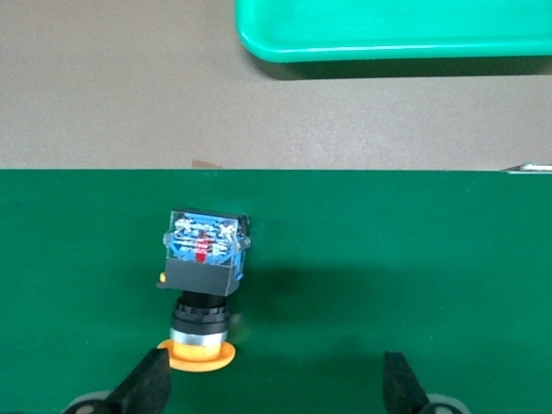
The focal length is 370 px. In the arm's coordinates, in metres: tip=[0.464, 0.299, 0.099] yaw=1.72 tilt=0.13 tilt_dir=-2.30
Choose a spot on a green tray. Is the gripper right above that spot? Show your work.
Green tray: pixel (279, 30)
Spot straight below the gripper: (289, 336)
Error right in the image ≈ -0.012 m
Error up in the image ≈ 0.200 m
Image right, in the arm's axes = (cos(yaw), sin(yaw)) = (cos(1.72), sin(1.72)) = (-0.149, 0.989)
Image up, in the arm's axes = (-sin(yaw), cos(yaw)) = (-0.989, -0.149)
Move = error right × image right + error up × image up = -0.012 × (-0.149, 0.989) + 0.200 × (-0.989, -0.149) = (-0.196, -0.042) m
Goal = tip + move = (0.464, 0.299) + (-0.196, -0.042) = (0.268, 0.257) m
Length of the move = √((-0.196)² + (-0.042)²) = 0.200 m
Lined up (within 0.02 m)? 0.200 ≥ 0.02, so no
